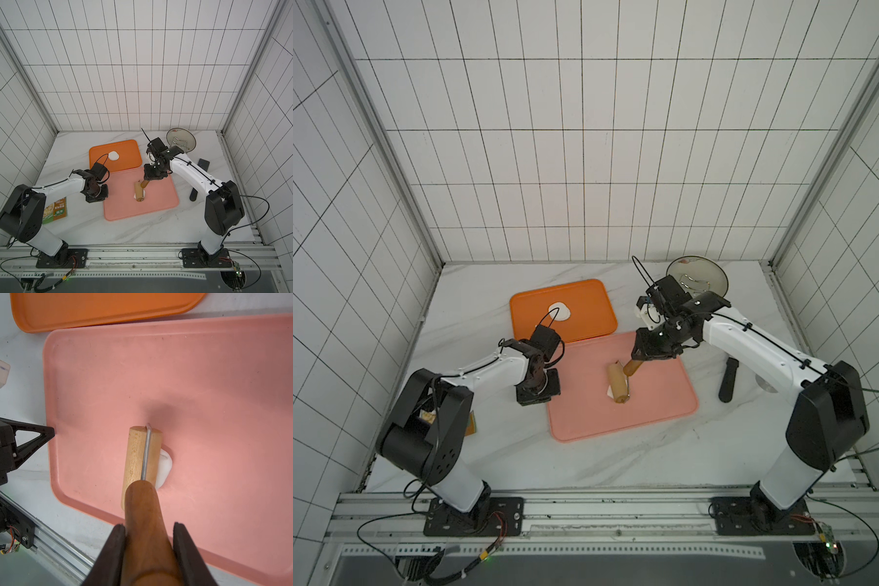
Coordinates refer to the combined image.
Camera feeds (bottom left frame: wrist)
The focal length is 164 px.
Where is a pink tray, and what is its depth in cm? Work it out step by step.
Position in the image: (251, 381)
Opposite edges: (214, 318), (229, 572)
Apparent size = √((229 - 214)² + (572 - 318)²) = 254 px
Actual size ≈ 28.9 cm
Depth = focal length × actual size / apparent size = 164 × 28.9 / 254 = 18.7 cm
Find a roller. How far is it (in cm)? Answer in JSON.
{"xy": [135, 458], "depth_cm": 17.2}
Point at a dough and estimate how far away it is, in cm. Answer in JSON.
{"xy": [164, 465], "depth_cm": 20.6}
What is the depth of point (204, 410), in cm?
19.4
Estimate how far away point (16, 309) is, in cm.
26.1
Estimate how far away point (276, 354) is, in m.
0.162
